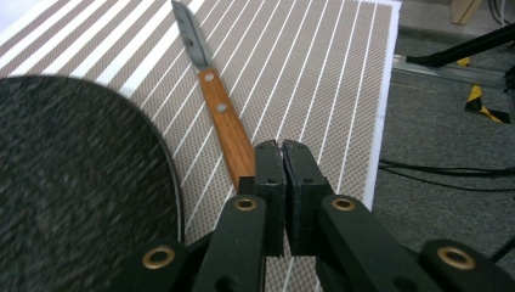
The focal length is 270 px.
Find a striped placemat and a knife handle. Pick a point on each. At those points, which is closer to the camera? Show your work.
Striped placemat: at (303, 51), depth ≈ 18.5 cm
Knife handle: at (235, 142), depth ≈ 13.7 cm
Comparison: 13.7 < 18.5
Answer: knife handle
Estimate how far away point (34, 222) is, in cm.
12.3
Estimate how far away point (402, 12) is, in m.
1.184
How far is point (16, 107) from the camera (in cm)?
14.9
